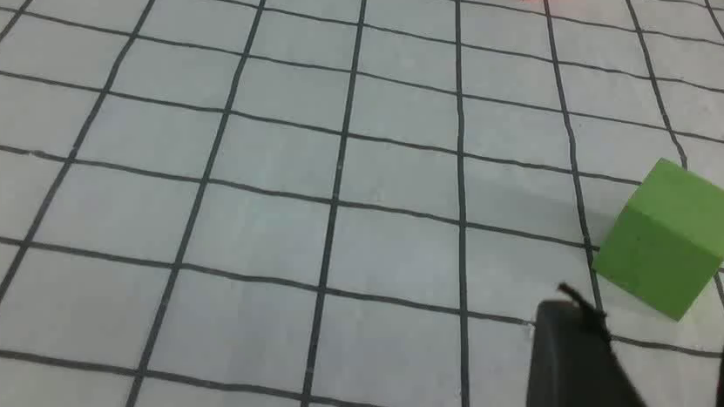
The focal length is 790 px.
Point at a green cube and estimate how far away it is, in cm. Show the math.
Pixel: (680, 222)
Opposite edges: (636, 296), (706, 180)
Apparent size = √((706 − 636)² + (296 − 180)²) = 135 px
Real size ≈ 4.8 cm
Distance from the camera = focal length × real size / apparent size = 790 × 4.8 / 135 = 28.1 cm
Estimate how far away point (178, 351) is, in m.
0.236
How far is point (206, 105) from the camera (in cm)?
32.4
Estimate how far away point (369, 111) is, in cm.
34.0
